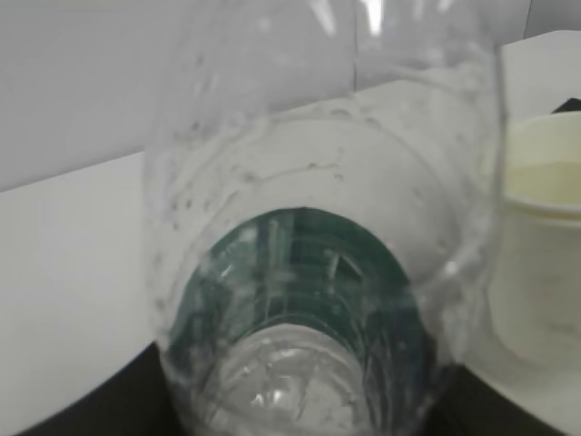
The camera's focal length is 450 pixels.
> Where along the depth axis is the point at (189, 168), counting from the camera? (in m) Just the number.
0.378
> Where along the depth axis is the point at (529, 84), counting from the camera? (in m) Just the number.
0.523
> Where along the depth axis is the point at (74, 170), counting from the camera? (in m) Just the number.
0.405
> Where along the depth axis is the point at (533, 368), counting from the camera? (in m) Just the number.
0.219
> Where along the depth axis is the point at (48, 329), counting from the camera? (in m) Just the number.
0.251
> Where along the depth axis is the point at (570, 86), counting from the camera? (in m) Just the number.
0.515
